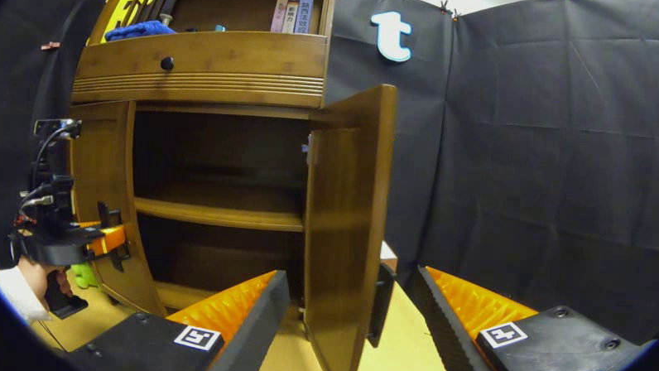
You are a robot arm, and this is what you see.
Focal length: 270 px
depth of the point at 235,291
12.4 centimeters

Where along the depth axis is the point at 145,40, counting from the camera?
34.2 centimeters

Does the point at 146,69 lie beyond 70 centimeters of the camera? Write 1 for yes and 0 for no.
0

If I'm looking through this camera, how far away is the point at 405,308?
72.0 centimeters

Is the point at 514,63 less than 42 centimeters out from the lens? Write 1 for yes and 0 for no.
0

